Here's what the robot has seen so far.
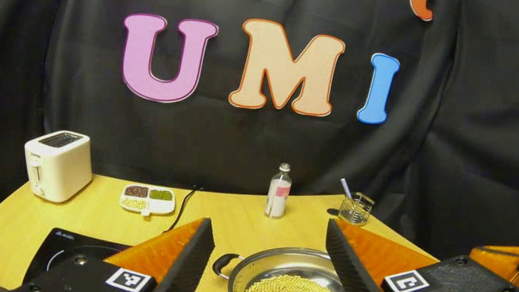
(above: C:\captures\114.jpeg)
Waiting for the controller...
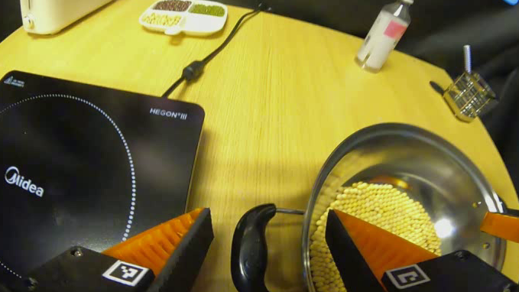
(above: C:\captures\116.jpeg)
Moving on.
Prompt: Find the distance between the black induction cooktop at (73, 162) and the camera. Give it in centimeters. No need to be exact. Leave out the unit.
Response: 14

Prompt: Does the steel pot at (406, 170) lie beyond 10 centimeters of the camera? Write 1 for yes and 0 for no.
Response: 1

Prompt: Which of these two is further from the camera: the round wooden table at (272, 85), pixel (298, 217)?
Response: round wooden table at (272, 85)

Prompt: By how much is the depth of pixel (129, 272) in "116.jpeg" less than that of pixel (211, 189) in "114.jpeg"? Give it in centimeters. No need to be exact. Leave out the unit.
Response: 72

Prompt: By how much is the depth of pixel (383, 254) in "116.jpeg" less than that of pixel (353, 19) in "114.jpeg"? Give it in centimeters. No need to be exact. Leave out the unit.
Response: 53

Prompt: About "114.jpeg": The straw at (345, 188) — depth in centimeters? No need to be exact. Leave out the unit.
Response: 72

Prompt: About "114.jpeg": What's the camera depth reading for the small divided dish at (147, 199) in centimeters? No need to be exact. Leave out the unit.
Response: 61

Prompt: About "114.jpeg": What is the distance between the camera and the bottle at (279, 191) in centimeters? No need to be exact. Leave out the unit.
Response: 66

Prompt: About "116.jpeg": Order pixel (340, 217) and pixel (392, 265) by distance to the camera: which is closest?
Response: pixel (392, 265)

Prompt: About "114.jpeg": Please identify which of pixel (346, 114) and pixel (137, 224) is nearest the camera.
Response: pixel (137, 224)

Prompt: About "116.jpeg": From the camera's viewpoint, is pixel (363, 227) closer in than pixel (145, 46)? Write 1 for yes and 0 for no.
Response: 1

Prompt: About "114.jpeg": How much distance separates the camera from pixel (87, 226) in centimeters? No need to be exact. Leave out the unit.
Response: 44

